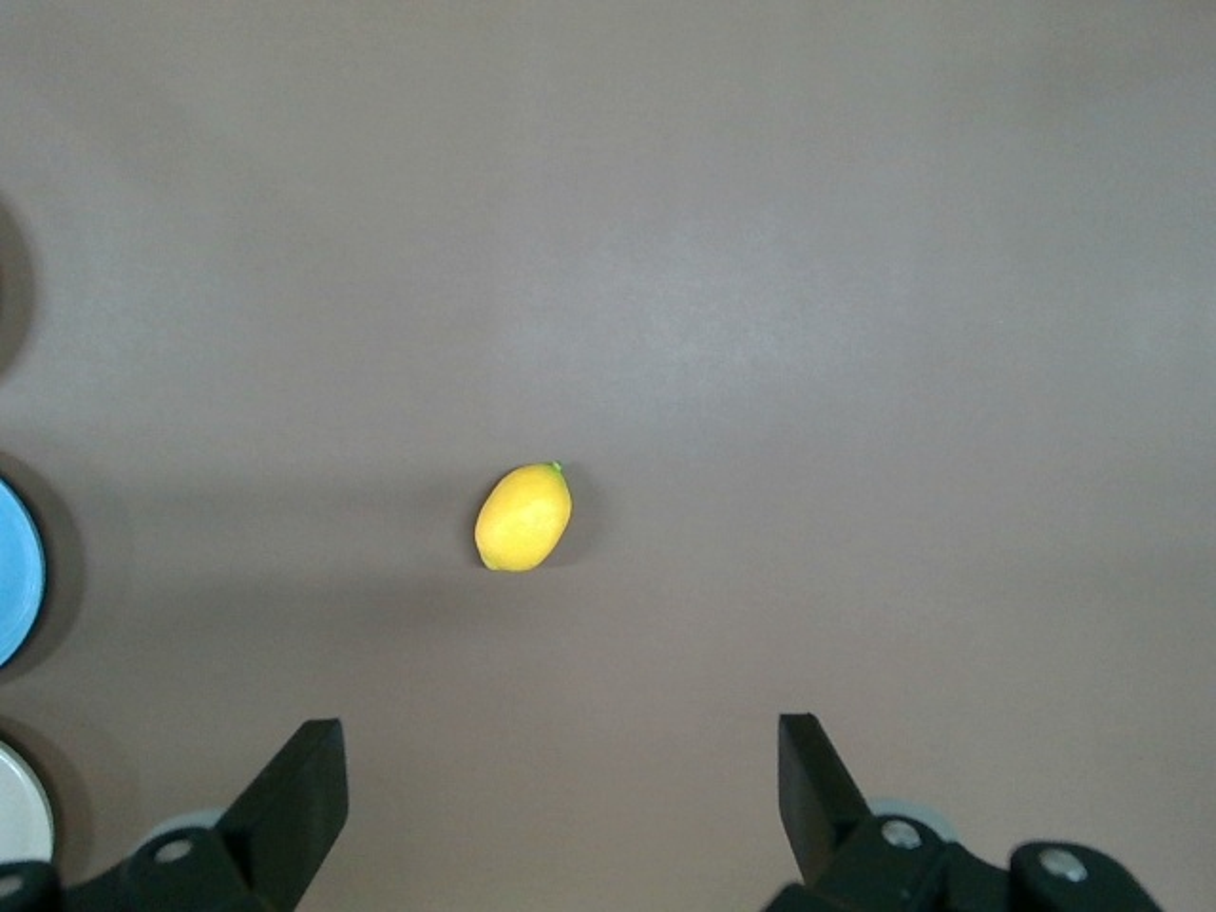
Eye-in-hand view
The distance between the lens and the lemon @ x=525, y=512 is 53.2 cm.
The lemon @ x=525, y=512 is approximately 6.7 cm in width.
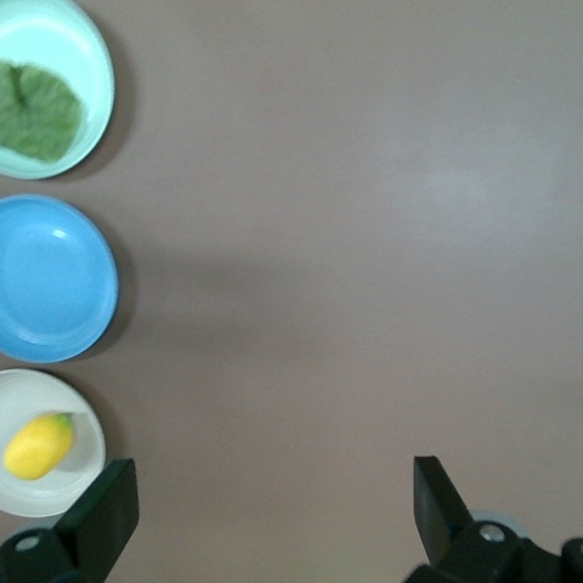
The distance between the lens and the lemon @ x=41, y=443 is 53.7 cm.
